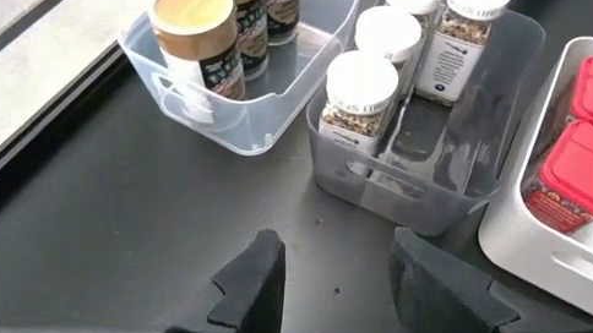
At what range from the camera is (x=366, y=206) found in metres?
0.319

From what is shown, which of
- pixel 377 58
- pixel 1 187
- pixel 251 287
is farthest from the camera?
pixel 1 187

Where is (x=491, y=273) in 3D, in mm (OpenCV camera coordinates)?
(151, 83, 300)

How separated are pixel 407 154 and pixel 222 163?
0.166 metres

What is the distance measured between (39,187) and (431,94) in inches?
14.25

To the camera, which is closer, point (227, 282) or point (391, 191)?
point (227, 282)

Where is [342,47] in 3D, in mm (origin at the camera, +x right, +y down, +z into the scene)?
(47, -122, 409)

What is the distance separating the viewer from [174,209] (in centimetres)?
32.7

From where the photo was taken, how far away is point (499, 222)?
282 mm

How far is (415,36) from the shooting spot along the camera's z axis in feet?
0.890

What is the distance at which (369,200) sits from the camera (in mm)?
309

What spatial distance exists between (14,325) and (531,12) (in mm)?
596

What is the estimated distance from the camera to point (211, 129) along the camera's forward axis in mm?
344

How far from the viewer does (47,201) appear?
1.080ft

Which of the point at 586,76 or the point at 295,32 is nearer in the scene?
the point at 586,76

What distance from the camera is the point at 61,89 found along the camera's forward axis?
0.367m

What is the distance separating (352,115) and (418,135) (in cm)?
13.8

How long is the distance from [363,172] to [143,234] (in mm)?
180

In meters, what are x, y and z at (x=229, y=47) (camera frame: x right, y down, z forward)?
(-0.049, -0.087, 0.295)

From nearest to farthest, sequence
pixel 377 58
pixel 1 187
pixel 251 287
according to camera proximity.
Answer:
pixel 251 287, pixel 377 58, pixel 1 187

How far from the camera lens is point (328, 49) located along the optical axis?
0.374 meters

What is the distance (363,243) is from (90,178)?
9.38 inches
